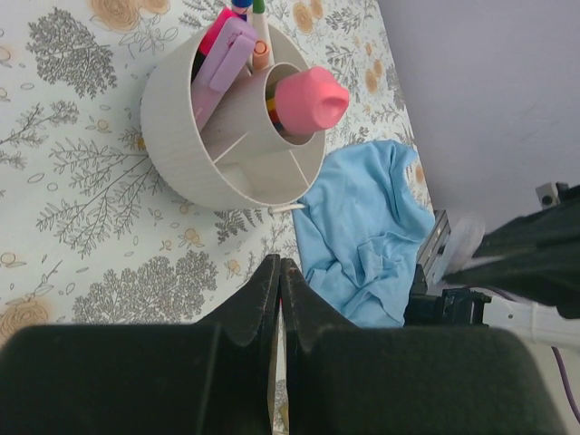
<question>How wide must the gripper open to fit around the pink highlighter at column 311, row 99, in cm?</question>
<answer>around 4.8 cm</answer>
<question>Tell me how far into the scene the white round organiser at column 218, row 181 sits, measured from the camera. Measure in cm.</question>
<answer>around 24.9 cm</answer>
